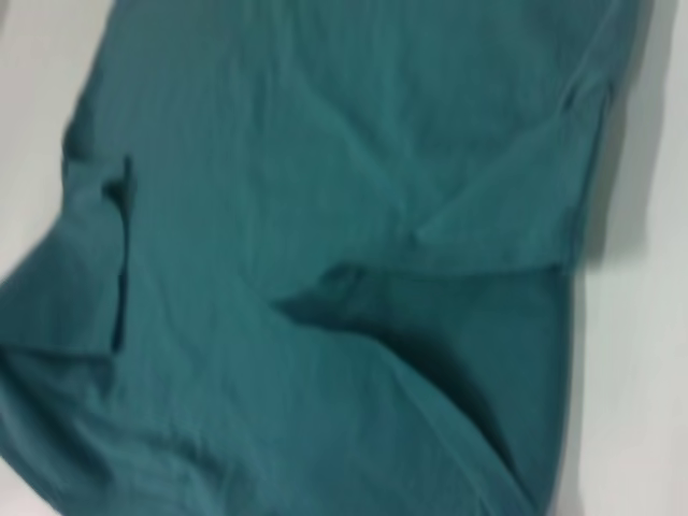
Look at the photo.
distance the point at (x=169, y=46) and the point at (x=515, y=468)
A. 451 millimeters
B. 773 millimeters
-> A
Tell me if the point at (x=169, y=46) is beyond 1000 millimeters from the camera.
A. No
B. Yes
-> A
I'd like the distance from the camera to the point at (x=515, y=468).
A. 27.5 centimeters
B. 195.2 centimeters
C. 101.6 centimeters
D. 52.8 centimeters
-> A
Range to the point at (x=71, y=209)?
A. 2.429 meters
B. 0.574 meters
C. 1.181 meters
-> B
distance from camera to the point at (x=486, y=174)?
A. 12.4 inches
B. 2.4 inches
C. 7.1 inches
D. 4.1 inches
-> A
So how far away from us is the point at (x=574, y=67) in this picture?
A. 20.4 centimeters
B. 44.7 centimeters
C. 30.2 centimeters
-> C
